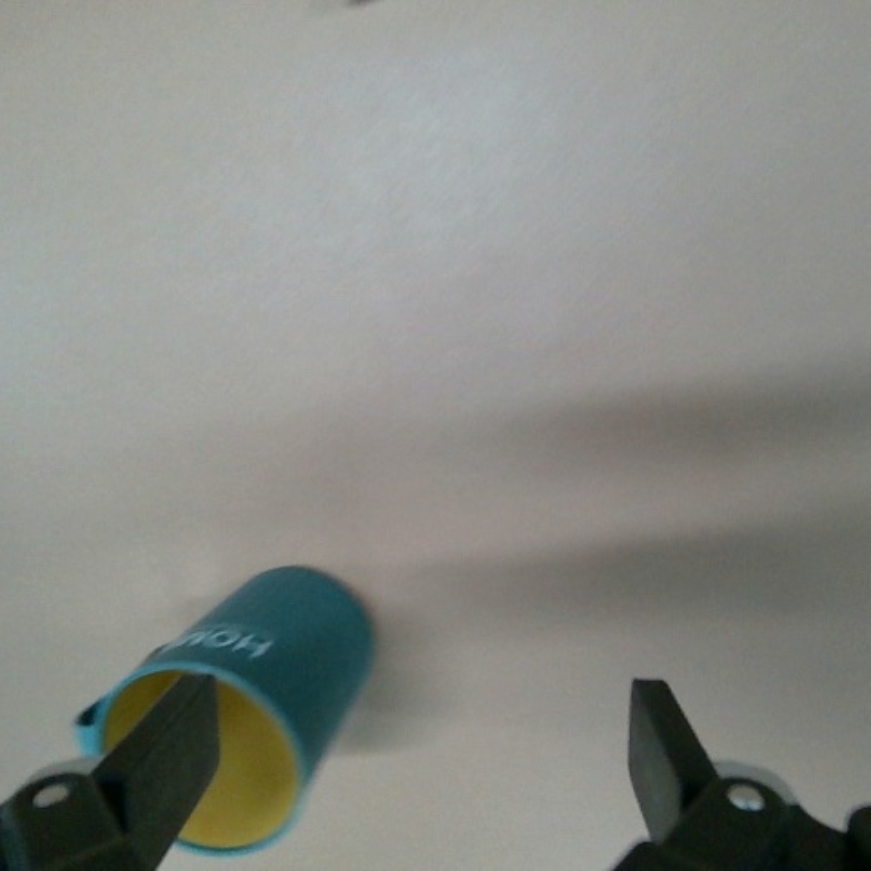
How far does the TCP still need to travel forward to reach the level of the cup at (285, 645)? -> Approximately 10.3 cm.
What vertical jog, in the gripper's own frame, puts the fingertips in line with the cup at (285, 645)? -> Down: 3.2 cm.
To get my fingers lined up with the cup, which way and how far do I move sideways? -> Left: 6.2 cm.
